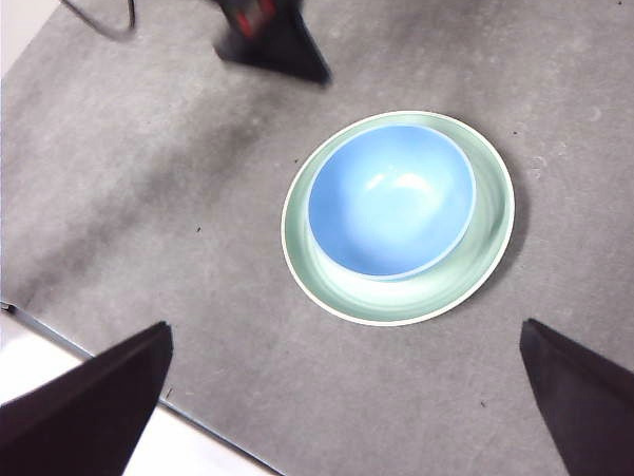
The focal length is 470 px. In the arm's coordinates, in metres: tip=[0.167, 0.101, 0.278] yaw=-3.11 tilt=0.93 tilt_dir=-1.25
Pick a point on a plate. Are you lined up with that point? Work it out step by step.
Plate: pixel (491, 212)
Spot straight below the gripper: (475, 433)
Offset right in the picture ≈ 0.035 m
Offset up in the picture ≈ 0.167 m
Picture right, in the arm's axes = (cos(yaw), sin(yaw)) = (cos(-3.11), sin(-3.11)) = (-1.000, -0.032)
Picture up, in the arm's axes = (-sin(yaw), cos(yaw)) = (0.032, -1.000)
Move = offset right × picture right + offset up × picture up = 0.035 × (-1.000, -0.032) + 0.167 × (0.032, -1.000) = (-0.030, -0.168) m
New position = tip + move = (0.167, 0.101) + (-0.030, -0.168) = (0.137, -0.067) m
Length of the move = √((-0.030)² + (-0.168)²) = 0.171 m
Lined up (within 0.02 m)? 0.171 ≥ 0.02, so no
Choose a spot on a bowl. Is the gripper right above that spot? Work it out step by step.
Bowl: pixel (390, 201)
Spot straight below the gripper: (475, 433)
Offset right in the picture ≈ -0.050 m
Offset up in the picture ≈ 0.194 m
Picture right, in the arm's axes = (cos(yaw), sin(yaw)) = (cos(-3.11), sin(-3.11)) = (-1.000, -0.032)
Picture up, in the arm's axes = (-sin(yaw), cos(yaw)) = (0.032, -1.000)
Move = offset right × picture right + offset up × picture up = -0.050 × (-1.000, -0.032) + 0.194 × (0.032, -1.000) = (0.056, -0.192) m
New position = tip + move = (0.167, 0.101) + (0.056, -0.192) = (0.223, -0.091) m
Length of the move = √(0.056² + (-0.192)²) = 0.200 m
Lined up (within 0.02 m)? 0.200 ≥ 0.02, so no
